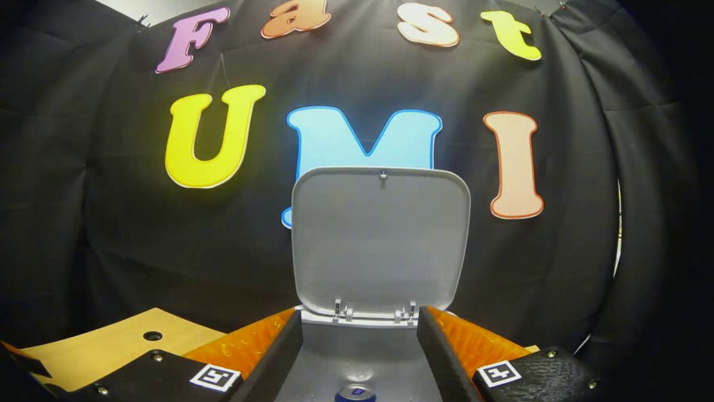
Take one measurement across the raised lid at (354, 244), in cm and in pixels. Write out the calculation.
Physical span ~ 19.7 cm
Edges: (291, 242), (465, 249)
Apparent span = sqrt((465 - 291)**2 + (249 - 242)**2) = 174 px
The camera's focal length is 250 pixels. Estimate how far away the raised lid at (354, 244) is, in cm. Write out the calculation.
Depth = focal length * physical span / apparent span = 250 * 19.7 / 174 = 28.3 cm
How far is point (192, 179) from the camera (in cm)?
51.5
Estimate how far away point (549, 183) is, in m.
0.529
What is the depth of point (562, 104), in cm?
52.7
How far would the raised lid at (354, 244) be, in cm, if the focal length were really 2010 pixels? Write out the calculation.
Depth = focal length * physical span / apparent span = 2010 * 19.7 / 174 = 227.6 cm
